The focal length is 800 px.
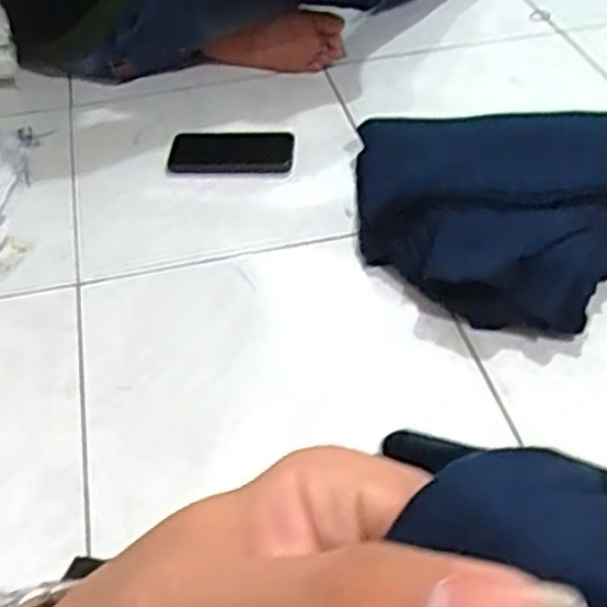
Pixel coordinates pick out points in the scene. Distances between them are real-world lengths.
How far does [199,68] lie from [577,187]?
1.958 feet

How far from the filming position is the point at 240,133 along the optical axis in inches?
42.74

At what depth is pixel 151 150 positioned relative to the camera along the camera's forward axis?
3.504 ft

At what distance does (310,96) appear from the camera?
114.5 cm

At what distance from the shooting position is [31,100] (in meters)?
1.195

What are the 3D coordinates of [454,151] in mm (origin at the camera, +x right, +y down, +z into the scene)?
(185, -187, 982)

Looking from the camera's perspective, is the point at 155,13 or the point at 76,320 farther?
the point at 155,13

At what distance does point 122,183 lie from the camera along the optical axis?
3.375 feet

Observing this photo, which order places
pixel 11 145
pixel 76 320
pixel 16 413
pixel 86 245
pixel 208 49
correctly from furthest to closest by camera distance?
pixel 208 49, pixel 11 145, pixel 86 245, pixel 76 320, pixel 16 413

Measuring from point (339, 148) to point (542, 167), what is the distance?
0.272m

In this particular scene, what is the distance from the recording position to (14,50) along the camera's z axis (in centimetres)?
113.1

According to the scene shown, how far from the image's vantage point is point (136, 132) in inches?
43.40

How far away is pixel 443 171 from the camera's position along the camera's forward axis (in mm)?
956

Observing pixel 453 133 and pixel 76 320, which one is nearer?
pixel 76 320

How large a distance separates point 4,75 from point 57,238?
14.88 inches

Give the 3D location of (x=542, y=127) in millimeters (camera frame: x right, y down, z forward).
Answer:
(304, -224, 1018)

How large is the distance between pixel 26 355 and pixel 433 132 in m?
0.568

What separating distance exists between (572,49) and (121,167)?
716 mm

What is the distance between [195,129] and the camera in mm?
1083

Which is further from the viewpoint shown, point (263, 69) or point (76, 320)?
point (263, 69)

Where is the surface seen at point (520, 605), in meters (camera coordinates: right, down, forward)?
(0.029, 0.041, 0.113)

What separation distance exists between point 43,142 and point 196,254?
0.313 metres

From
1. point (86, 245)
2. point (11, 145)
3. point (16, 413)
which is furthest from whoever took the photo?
point (11, 145)
